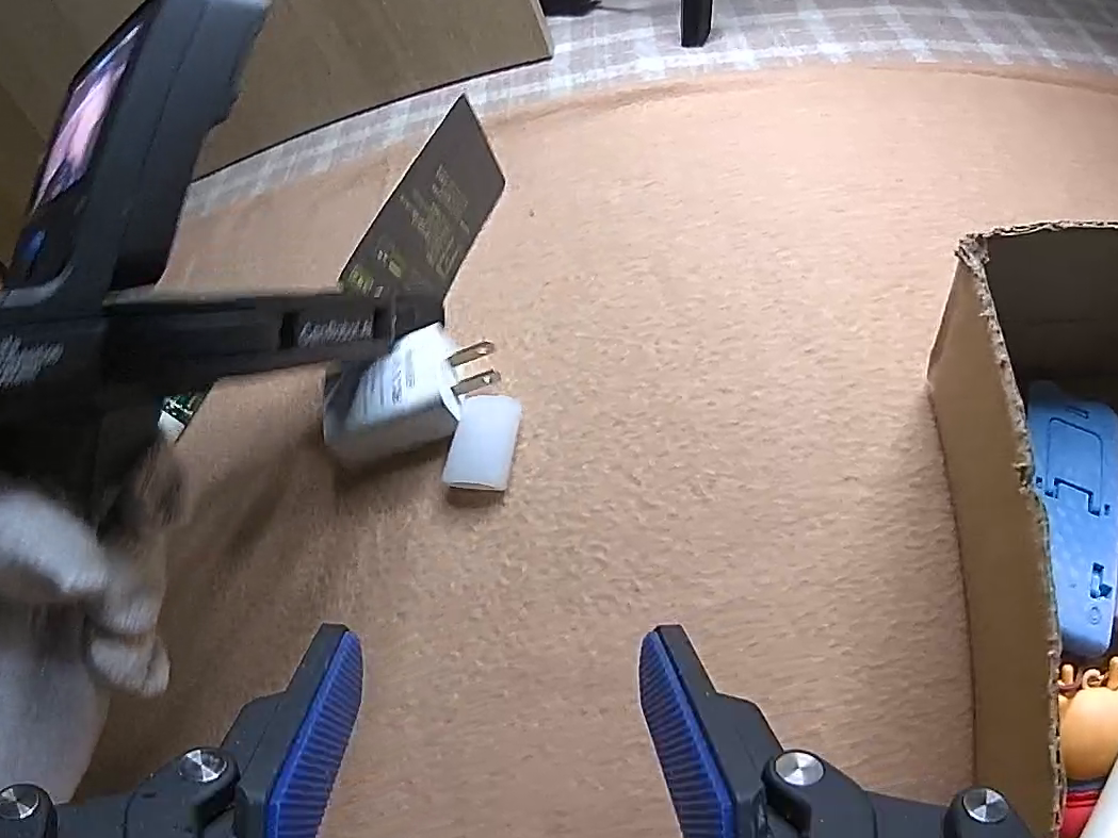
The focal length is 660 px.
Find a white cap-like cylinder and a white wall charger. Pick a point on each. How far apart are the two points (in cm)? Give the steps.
White cap-like cylinder: pixel (483, 445), depth ~ 21.3 cm
White wall charger: pixel (393, 401), depth ~ 21.7 cm
Difference in the image plane ~ 3.3 cm
Depth difference = 21.7 - 21.3 = 0.4 cm
Total distance = sqrt(difference in the image plane**2 + depth difference**2) = sqrt(3.3**2 + 0.4**2) = 3.3 cm
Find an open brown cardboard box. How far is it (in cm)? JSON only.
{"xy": [965, 327], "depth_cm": 12.8}
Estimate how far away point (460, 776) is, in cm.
18.0
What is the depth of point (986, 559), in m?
0.127
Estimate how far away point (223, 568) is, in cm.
24.7
